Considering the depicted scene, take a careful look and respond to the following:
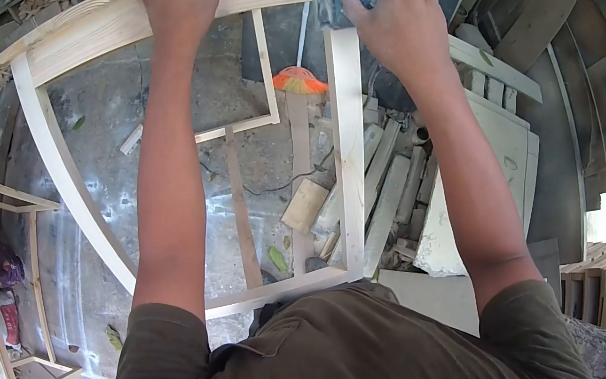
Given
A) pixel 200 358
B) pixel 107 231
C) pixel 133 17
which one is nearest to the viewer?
pixel 200 358

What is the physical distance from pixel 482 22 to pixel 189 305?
90.22 inches

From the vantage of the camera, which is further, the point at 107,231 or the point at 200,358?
the point at 107,231

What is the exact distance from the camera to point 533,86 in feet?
3.565

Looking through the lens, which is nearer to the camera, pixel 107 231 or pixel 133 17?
pixel 133 17

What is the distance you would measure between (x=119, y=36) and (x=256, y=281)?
2.013 ft

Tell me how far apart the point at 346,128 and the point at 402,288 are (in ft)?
3.633

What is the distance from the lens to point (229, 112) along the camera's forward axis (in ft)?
5.233

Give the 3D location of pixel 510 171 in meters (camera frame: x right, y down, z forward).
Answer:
(0.899, -0.064, 1.020)

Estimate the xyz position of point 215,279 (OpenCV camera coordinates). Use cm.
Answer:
(-45.0, 46.7, 139.4)

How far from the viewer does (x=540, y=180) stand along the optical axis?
103.4 cm

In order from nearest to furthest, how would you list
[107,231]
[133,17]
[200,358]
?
1. [200,358]
2. [133,17]
3. [107,231]

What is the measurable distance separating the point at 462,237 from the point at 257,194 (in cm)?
124.6

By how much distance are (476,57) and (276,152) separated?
113.4 cm

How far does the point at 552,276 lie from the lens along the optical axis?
95.3 centimetres

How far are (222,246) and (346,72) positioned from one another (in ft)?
4.055

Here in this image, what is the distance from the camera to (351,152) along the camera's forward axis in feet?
1.639

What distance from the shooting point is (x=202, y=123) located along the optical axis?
1.584 metres

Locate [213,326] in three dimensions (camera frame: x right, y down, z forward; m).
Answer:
(-0.471, 0.719, 1.343)

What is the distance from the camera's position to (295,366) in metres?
0.222

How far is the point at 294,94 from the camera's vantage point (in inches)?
63.47

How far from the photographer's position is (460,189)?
0.269 metres
